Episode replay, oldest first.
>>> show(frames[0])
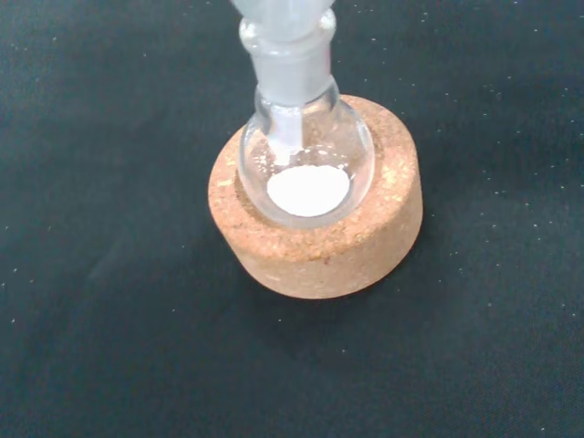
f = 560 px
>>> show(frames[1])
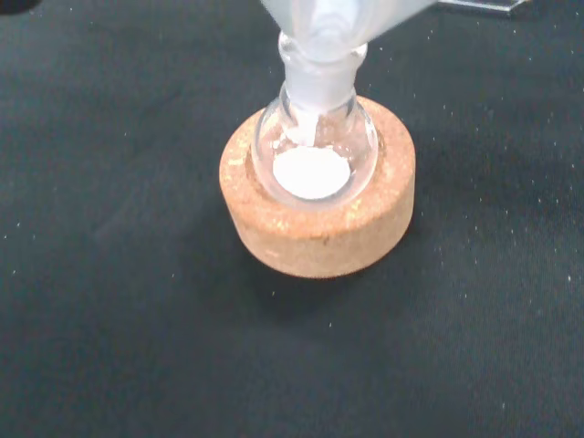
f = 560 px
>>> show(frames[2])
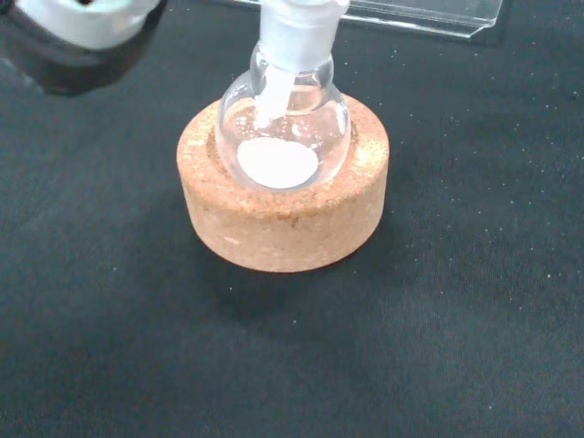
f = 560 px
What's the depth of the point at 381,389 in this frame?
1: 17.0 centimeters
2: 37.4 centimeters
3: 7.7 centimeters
1
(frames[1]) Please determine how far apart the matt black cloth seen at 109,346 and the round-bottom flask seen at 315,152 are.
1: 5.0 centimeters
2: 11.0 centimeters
2
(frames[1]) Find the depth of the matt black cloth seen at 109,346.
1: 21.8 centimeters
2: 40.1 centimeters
1
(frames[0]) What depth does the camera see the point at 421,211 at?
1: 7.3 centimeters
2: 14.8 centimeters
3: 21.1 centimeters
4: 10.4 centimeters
3
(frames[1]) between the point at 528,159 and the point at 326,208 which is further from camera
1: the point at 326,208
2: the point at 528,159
2
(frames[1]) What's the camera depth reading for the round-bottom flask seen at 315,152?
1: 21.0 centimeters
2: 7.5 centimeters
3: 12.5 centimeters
1
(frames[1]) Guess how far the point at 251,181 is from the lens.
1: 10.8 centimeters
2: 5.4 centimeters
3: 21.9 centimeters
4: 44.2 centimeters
3
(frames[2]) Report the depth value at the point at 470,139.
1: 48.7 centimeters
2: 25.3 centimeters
2
